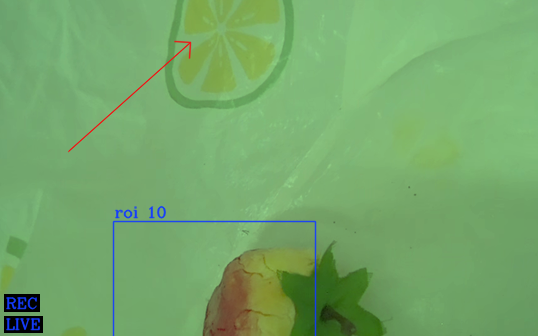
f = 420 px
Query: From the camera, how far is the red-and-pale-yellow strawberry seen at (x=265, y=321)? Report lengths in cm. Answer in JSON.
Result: {"estimate_cm": 17.3}
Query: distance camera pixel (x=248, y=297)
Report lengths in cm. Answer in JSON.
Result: {"estimate_cm": 17.9}
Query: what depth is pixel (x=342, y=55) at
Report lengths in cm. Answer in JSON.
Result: {"estimate_cm": 22.2}
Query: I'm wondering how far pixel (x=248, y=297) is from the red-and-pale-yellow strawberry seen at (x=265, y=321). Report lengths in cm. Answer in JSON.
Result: {"estimate_cm": 1.2}
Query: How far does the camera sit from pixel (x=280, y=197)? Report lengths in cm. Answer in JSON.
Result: {"estimate_cm": 22.1}
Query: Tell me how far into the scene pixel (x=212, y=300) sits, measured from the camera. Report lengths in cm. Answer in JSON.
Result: {"estimate_cm": 19.1}
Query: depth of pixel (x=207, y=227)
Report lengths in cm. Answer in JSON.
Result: {"estimate_cm": 23.7}
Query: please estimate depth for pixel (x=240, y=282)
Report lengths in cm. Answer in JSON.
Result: {"estimate_cm": 18.3}
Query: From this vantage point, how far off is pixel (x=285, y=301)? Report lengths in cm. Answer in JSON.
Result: {"estimate_cm": 17.6}
